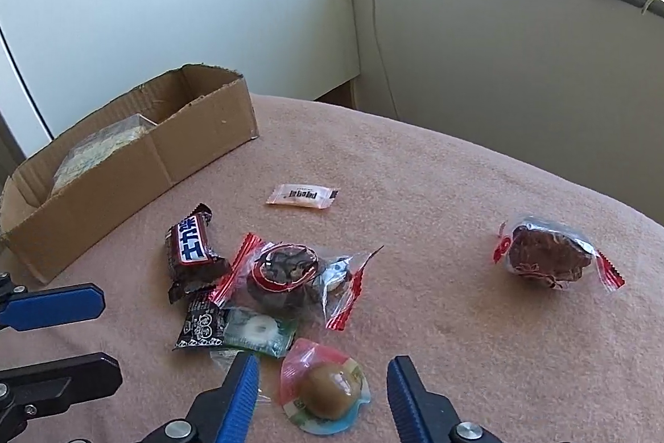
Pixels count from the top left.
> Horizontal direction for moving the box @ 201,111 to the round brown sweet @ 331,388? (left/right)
right
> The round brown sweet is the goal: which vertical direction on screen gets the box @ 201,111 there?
down
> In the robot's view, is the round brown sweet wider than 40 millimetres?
nope
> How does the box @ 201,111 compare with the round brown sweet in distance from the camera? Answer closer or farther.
farther
